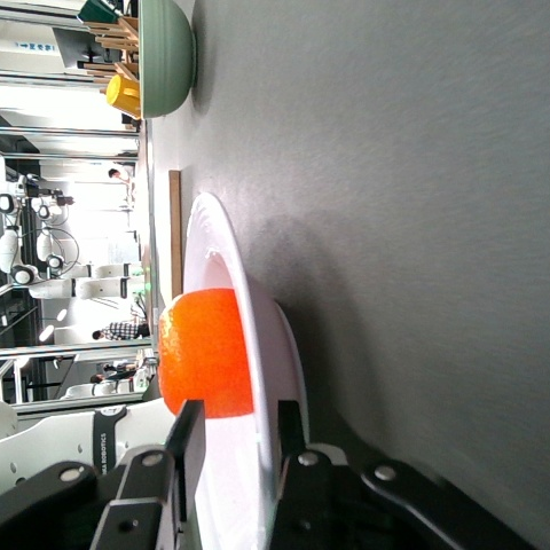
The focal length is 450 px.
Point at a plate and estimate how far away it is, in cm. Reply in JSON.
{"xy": [238, 481], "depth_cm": 25.2}
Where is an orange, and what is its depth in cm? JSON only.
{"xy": [203, 360], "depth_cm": 19.1}
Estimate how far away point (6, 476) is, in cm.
65.0
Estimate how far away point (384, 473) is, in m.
0.109
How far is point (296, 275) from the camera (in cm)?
20.0
